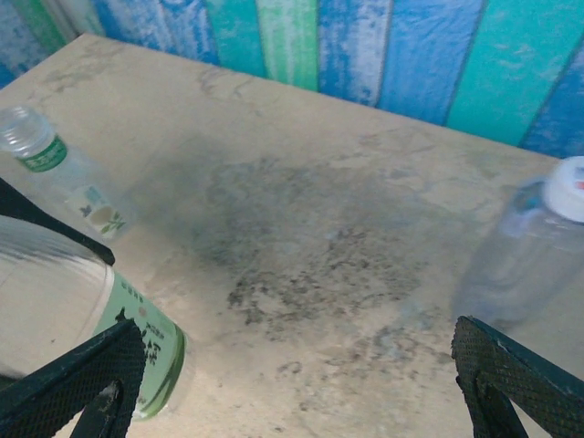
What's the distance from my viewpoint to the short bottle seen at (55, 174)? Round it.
0.32 metres

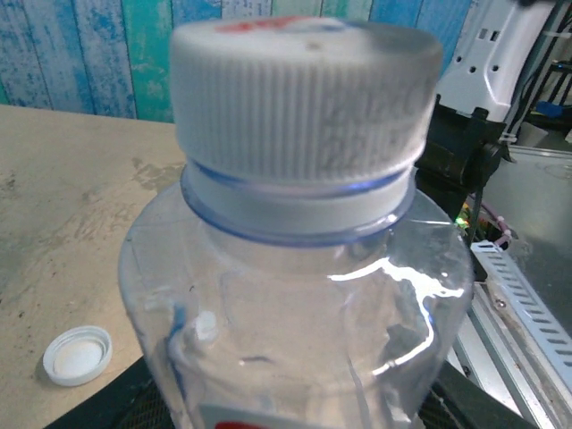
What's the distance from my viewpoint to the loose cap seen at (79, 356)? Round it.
0.24 metres

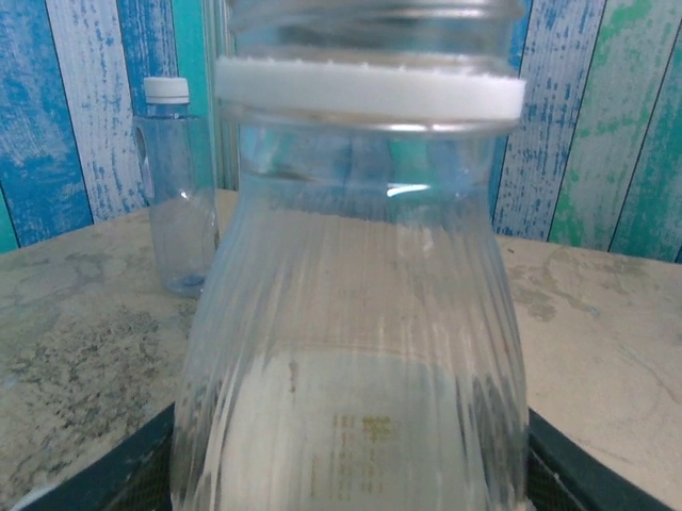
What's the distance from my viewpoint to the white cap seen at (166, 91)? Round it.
0.31 metres

